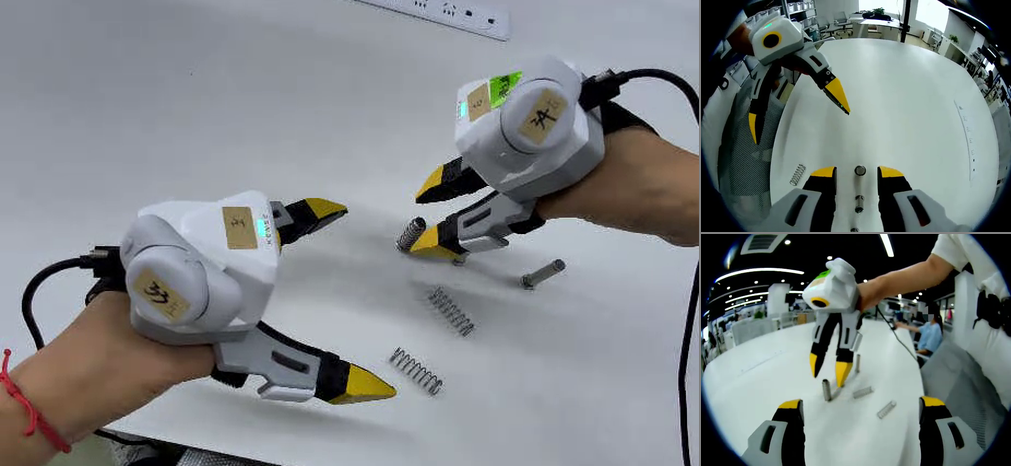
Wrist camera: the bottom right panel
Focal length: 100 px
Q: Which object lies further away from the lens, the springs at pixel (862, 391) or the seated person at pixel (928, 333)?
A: My answer is the seated person.
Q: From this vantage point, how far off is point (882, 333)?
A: Point (882, 333) sits about 85.6 centimetres away.
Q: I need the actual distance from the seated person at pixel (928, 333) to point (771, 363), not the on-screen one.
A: Roughly 128.4 centimetres in a straight line.
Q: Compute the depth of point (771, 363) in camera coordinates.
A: I'd say 28.9 centimetres.
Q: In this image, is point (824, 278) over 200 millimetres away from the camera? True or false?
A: false
